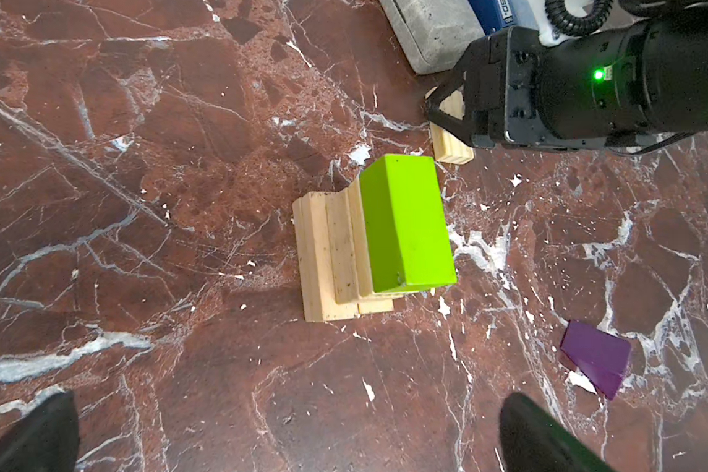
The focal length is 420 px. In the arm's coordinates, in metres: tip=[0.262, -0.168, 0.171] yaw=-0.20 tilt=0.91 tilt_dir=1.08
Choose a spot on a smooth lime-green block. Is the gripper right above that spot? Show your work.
Smooth lime-green block: at (405, 225)
Going straight down, the gripper lands at: (189, 392)
Gap right in the picture ≈ 0.081 m
Gap up in the picture ≈ 0.068 m
Picture right, in the arm's axes = (cos(yaw), sin(yaw)) = (cos(-0.20), sin(-0.20)) = (0.980, -0.199)
Picture up, in the arm's axes = (-sin(yaw), cos(yaw)) = (0.199, 0.980)
Move = gap right · picture right + gap up · picture up = 0.081 · (0.980, -0.199) + 0.068 · (0.199, 0.980) = (0.093, 0.051) m
Target = tip + move = (0.262, -0.168) + (0.093, 0.051) = (0.355, -0.117) m
Distance to move = √(0.093² + 0.051²) = 0.106 m
Lined up (within 0.02 m)? 0.106 ≥ 0.02, so no
